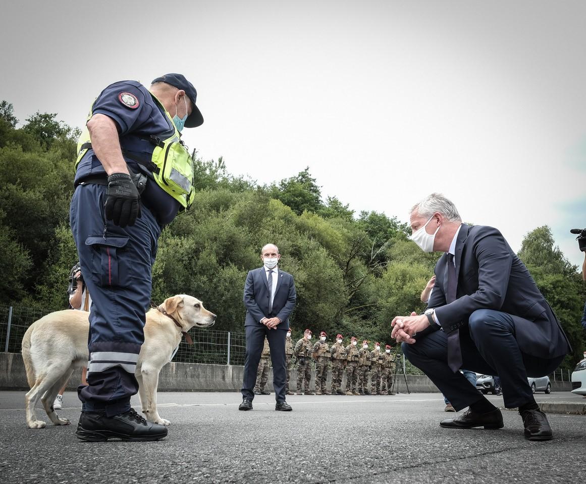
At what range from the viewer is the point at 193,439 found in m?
2.91

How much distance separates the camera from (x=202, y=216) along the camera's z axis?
1410 inches

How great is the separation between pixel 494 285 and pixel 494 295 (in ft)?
0.20

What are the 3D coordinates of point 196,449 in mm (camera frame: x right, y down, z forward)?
(-420, 907, 2414)

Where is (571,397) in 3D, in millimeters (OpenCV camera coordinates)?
(9468, 5301, 18875)

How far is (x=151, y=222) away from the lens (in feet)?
10.9

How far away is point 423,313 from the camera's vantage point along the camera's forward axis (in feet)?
12.2

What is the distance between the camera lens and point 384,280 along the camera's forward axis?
5212 centimetres

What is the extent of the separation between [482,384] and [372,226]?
43383 millimetres

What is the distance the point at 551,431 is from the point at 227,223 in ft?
104

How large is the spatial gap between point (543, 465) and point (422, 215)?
7.09 feet

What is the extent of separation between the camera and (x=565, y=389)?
45.0m

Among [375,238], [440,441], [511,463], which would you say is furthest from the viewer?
[375,238]

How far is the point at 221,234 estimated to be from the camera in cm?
3325

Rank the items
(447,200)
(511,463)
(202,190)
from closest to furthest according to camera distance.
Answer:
(511,463)
(447,200)
(202,190)

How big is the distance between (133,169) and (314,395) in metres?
17.2

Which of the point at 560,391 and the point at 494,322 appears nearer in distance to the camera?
the point at 494,322

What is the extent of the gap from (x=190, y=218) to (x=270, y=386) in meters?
17.4

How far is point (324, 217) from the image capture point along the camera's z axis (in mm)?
63906

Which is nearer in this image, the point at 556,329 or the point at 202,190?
the point at 556,329

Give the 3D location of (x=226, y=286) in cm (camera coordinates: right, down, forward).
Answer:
(-358, 242, 3000)

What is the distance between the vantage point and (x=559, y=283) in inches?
2229
